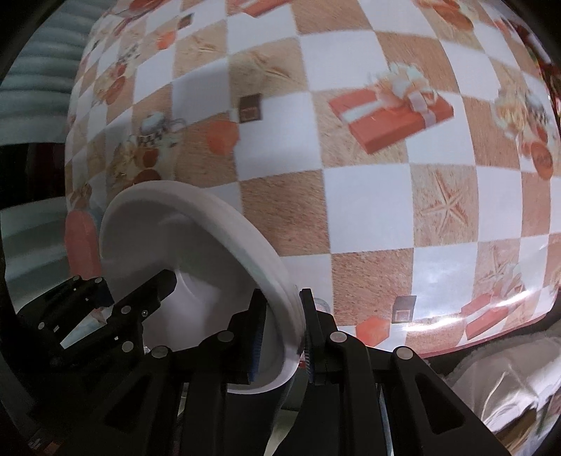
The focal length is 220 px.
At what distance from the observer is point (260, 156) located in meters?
0.14

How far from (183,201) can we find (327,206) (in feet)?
0.29

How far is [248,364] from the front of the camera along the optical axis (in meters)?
0.07

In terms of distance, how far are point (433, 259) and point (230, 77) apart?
19.9 cm

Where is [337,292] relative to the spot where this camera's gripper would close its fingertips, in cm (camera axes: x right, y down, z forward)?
(4.0, 0.1, 2.1)

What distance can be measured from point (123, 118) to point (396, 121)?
24.9 centimetres

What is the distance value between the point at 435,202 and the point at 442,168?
0.95 inches

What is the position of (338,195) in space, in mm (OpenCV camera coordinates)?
(37, -28, 132)

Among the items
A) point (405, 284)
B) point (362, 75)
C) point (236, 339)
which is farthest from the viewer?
point (405, 284)

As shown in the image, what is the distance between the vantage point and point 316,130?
12.5 centimetres

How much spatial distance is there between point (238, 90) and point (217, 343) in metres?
0.16

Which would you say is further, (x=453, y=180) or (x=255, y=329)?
(x=453, y=180)

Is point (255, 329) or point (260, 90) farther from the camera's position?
point (260, 90)

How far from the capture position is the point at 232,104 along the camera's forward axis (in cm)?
13.2

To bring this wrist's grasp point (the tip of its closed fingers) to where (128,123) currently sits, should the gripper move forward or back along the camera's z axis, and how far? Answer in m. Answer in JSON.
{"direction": "forward", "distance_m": 0.027}

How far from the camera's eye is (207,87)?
131mm

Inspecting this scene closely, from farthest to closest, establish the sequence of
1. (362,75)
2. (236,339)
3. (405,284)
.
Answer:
(405,284) > (362,75) > (236,339)

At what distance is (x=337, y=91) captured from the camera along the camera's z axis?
0.12 meters

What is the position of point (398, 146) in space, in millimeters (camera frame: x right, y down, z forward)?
(76, -60, 116)

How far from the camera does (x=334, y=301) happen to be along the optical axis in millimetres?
152

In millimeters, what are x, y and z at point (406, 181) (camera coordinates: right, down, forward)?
(81, -37, 119)

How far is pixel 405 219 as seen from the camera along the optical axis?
125 mm

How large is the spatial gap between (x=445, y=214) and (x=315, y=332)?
0.385 feet

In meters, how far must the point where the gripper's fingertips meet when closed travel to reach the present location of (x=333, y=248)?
0.05

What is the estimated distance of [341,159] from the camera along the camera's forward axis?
4.97 inches

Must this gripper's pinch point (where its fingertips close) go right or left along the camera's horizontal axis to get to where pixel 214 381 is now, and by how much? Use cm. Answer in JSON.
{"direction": "left", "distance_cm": 2.1}
